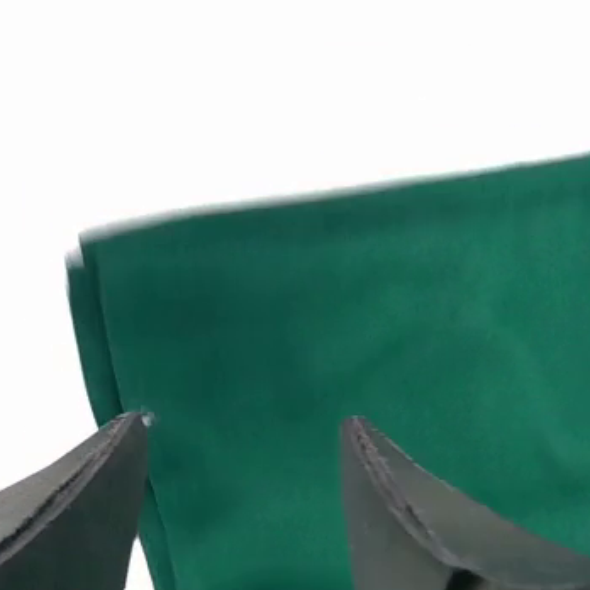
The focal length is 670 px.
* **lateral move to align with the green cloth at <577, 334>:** 13.3 cm right
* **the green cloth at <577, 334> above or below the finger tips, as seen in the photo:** above
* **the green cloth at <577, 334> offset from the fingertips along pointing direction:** 10.1 cm
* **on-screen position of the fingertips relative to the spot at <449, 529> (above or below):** above
